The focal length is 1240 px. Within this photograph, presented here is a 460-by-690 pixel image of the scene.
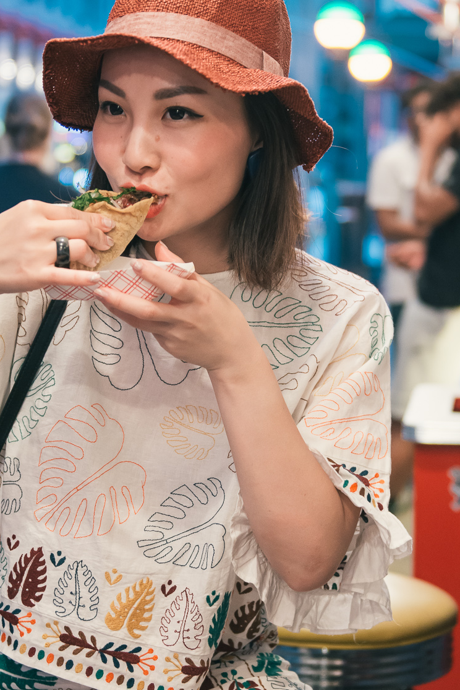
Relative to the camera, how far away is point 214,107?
1622 millimetres

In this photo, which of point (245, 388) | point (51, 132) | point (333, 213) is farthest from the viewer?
point (333, 213)

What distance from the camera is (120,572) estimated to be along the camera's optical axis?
1.55 meters

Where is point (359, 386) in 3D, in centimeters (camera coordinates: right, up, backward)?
(17, -5, -161)

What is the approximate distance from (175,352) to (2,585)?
0.40 m

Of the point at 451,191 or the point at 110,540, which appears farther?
the point at 451,191

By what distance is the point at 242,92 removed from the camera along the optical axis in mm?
1568

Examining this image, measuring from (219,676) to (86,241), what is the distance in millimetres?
600

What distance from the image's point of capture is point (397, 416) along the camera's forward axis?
5.82 metres

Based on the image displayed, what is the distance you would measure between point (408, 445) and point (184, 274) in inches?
165

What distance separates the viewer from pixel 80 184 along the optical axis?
1.89 metres

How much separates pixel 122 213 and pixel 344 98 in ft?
95.0

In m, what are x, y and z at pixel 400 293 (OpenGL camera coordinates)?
(0.93, 0.28, -6.78)

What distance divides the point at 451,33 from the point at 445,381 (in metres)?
10.4

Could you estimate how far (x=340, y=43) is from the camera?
608 inches

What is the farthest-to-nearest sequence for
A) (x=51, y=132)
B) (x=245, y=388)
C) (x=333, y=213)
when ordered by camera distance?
1. (x=333, y=213)
2. (x=51, y=132)
3. (x=245, y=388)

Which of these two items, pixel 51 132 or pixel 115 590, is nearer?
pixel 115 590

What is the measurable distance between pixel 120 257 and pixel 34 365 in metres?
0.18

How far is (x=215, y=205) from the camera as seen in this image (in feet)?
5.43

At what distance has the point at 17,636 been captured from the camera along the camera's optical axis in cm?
152

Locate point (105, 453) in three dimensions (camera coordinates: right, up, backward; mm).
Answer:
(-163, -142, -1616)

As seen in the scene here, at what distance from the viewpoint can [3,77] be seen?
21644 millimetres

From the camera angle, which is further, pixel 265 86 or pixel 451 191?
pixel 451 191
